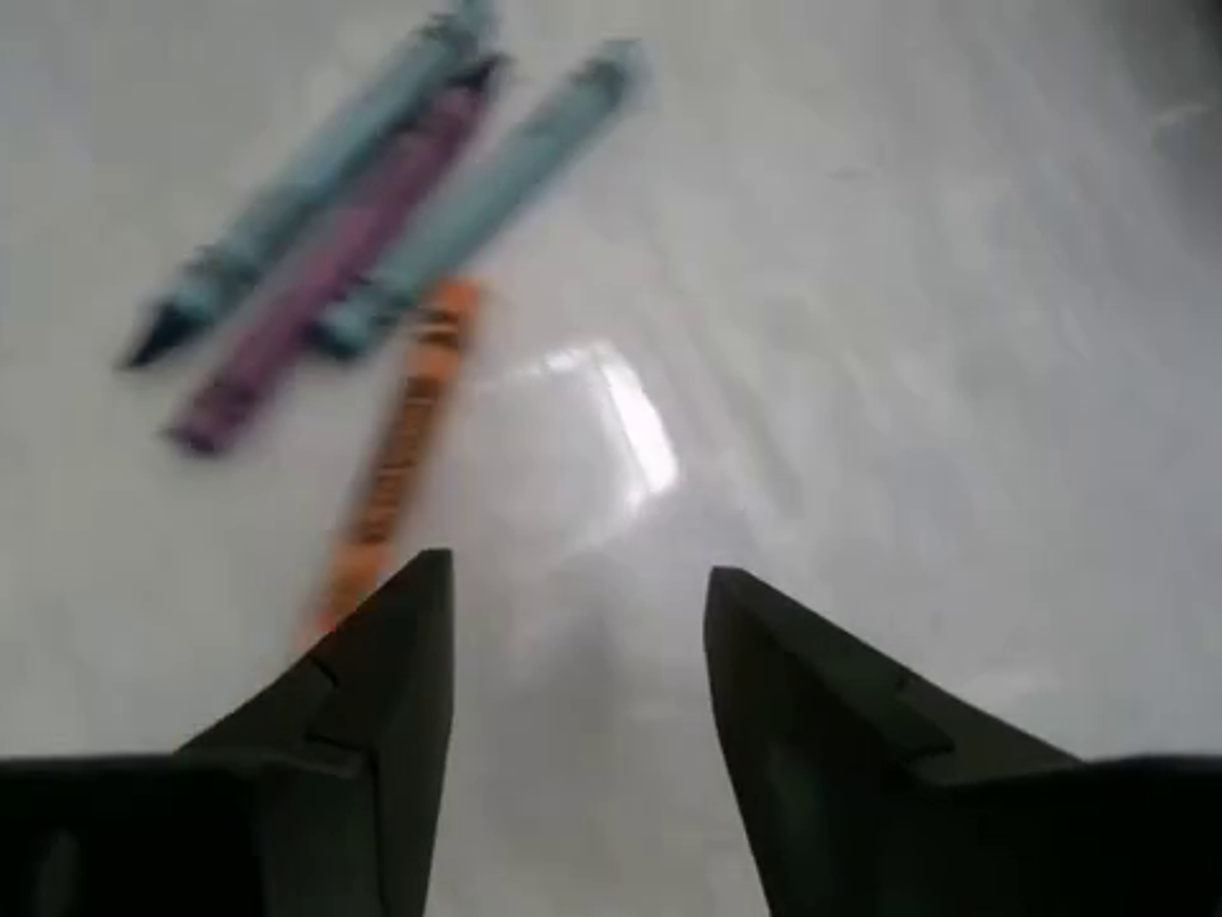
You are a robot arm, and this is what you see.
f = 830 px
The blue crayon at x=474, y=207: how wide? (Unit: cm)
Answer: 1.1cm
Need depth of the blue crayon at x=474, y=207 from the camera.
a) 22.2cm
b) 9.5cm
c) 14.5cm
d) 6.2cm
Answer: c
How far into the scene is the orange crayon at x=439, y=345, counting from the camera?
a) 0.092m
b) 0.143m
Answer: b
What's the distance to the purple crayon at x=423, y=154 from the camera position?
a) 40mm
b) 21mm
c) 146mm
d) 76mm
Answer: c
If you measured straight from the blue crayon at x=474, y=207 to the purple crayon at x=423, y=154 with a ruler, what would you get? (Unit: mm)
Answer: 14mm
